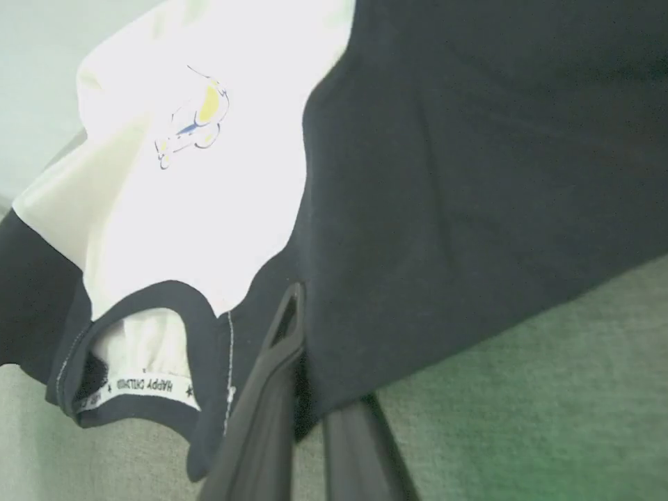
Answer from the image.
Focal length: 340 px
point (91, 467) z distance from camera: 16.9 cm.
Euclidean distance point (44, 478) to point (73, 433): 5.1 cm.
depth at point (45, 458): 20.1 cm.
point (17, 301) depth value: 21.9 cm.
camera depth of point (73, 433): 18.8 cm.
